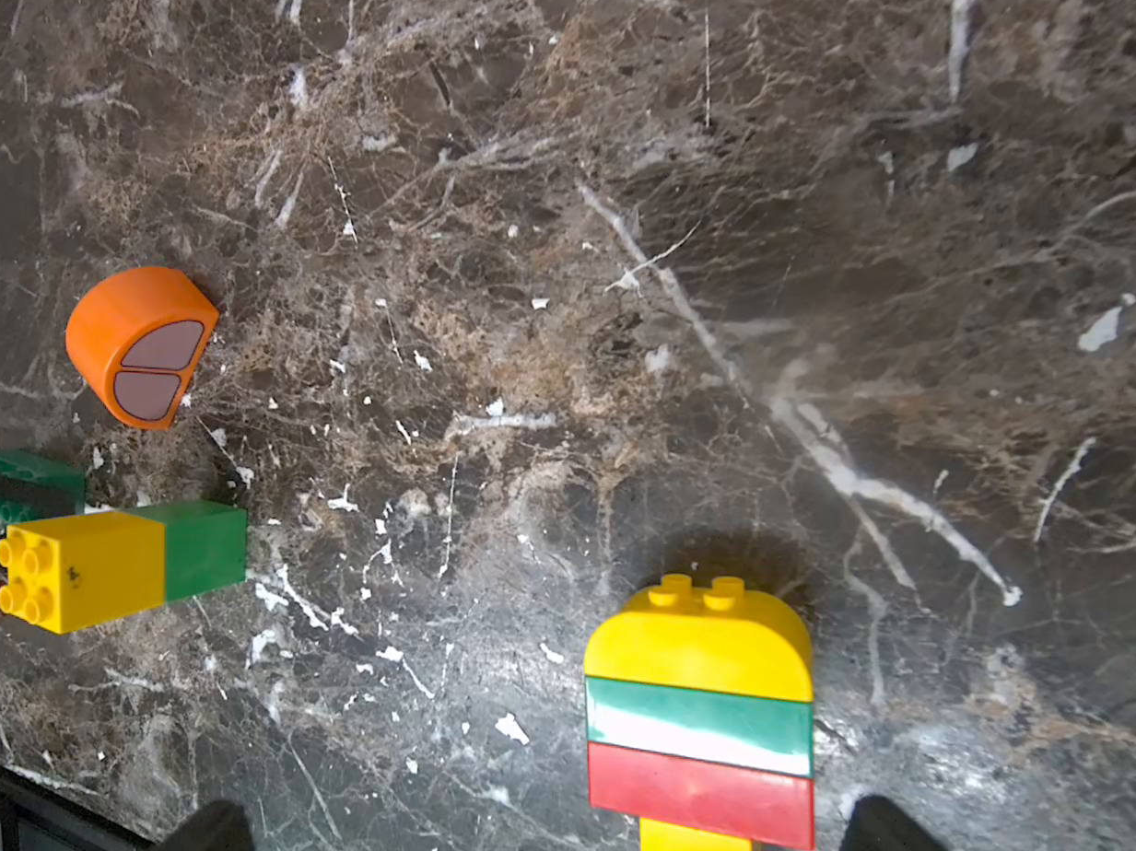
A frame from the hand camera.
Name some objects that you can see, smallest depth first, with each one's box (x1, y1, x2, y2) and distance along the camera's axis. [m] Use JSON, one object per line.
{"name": "green toy block", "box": [587, 677, 813, 777], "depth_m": 0.167}
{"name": "red toy block", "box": [588, 742, 815, 850], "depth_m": 0.167}
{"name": "yellow toy block", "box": [585, 575, 813, 702], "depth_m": 0.169}
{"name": "orange toy block", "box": [65, 267, 218, 429], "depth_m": 0.258}
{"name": "green toy block", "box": [126, 500, 247, 601], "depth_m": 0.264}

